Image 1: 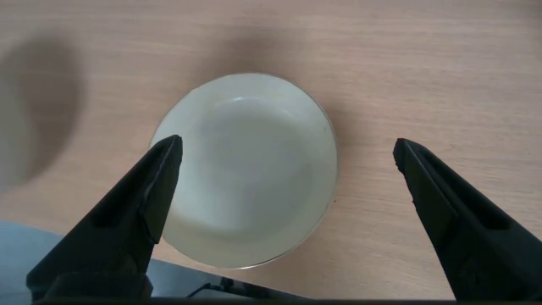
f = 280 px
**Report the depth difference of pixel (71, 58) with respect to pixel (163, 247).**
0.091 meters

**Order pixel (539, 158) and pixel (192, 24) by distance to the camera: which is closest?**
pixel (539, 158)

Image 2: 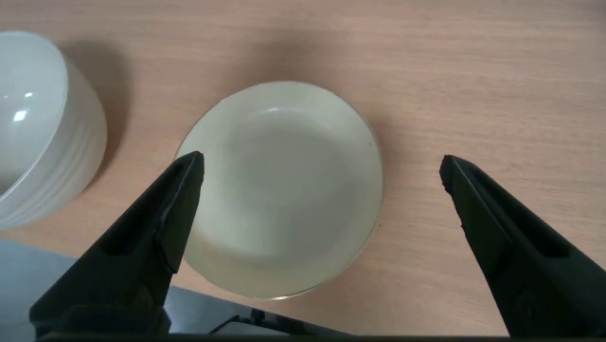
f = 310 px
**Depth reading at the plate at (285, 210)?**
0.210 meters

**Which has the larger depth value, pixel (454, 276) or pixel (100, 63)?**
pixel (100, 63)

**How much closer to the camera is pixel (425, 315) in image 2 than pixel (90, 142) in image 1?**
0.075 meters

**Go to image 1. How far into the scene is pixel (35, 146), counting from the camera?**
0.257 meters

